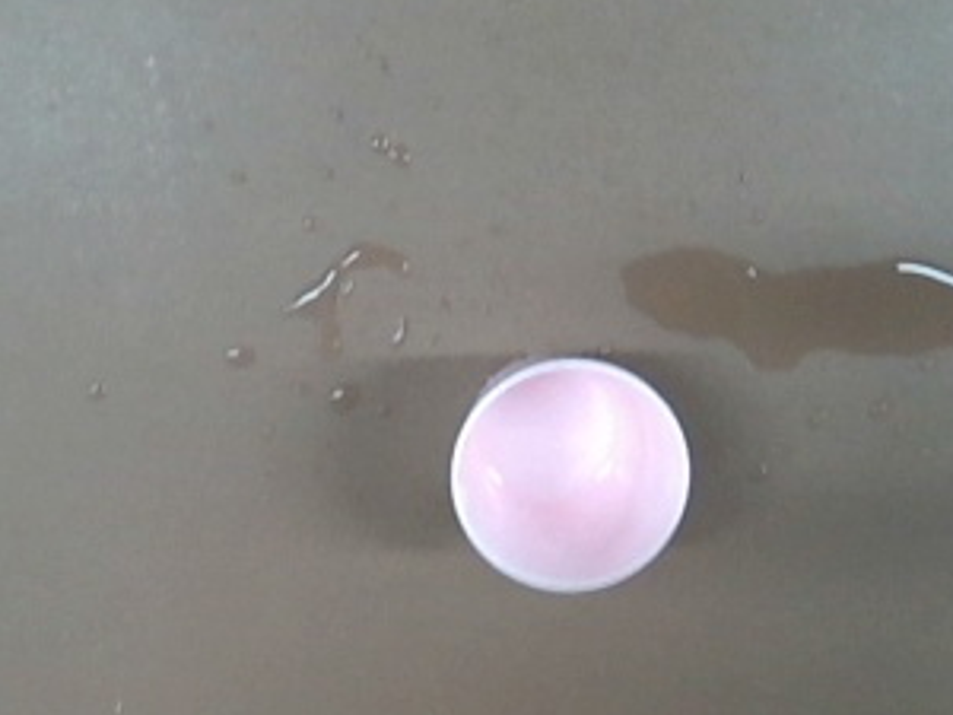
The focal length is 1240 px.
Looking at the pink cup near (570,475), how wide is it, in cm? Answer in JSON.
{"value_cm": 8.0}
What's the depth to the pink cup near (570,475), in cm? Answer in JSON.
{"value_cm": 43.7}
